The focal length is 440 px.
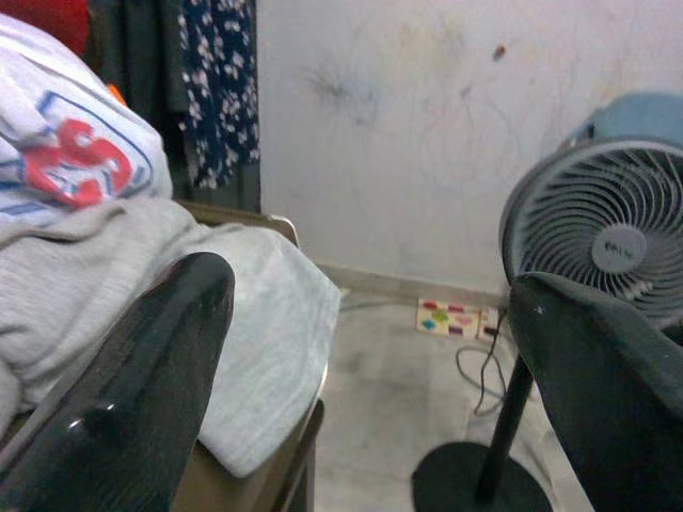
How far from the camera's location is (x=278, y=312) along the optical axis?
1.082 feet

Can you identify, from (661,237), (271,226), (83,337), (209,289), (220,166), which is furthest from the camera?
(220,166)

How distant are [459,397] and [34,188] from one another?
3.546ft

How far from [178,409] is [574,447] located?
0.070 metres

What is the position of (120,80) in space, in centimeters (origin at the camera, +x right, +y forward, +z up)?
(-41.3, 78.3, 32.8)

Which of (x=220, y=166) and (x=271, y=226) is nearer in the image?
(x=271, y=226)

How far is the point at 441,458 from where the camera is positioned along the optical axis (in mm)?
968

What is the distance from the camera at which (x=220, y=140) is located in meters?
0.947

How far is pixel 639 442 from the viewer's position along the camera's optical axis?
0.062 metres

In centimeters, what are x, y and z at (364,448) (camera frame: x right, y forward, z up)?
(4.1, 99.5, -43.3)

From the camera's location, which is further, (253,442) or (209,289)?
(253,442)

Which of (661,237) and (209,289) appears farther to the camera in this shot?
(661,237)

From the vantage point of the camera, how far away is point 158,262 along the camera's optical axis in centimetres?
28.8

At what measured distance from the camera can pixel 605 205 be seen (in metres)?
0.526

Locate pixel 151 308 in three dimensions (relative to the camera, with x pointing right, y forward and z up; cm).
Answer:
(-3.2, 7.2, -0.8)

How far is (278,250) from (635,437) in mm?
322

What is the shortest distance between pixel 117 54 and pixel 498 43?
964 millimetres

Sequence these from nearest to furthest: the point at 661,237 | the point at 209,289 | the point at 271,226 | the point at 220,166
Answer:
the point at 209,289 → the point at 271,226 → the point at 661,237 → the point at 220,166

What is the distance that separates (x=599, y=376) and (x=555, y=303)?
0.060ft

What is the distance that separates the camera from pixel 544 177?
0.531 meters

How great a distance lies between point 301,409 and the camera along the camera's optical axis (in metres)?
0.322

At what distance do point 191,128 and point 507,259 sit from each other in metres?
0.673

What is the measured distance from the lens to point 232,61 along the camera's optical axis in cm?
104.6
